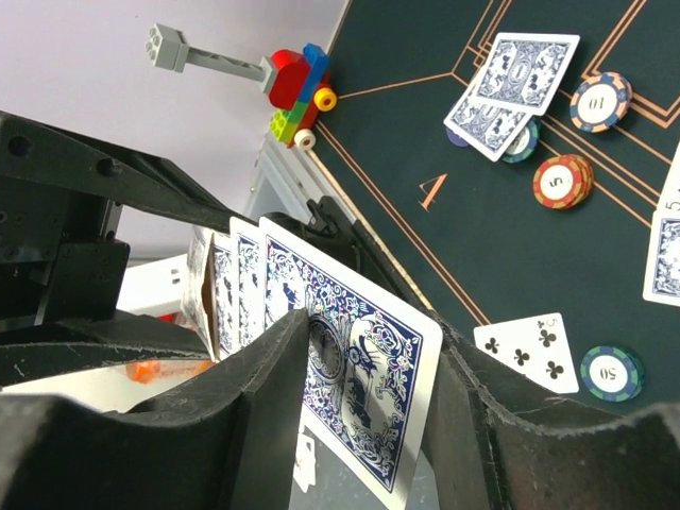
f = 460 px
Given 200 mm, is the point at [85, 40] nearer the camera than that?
no
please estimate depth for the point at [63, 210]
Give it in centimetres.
Looks like 20.7 cm.
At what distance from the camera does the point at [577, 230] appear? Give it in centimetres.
Estimated at 35.0 cm.
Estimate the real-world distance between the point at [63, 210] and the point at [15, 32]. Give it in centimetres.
It's about 44.0 cm.
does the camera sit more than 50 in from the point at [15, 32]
no
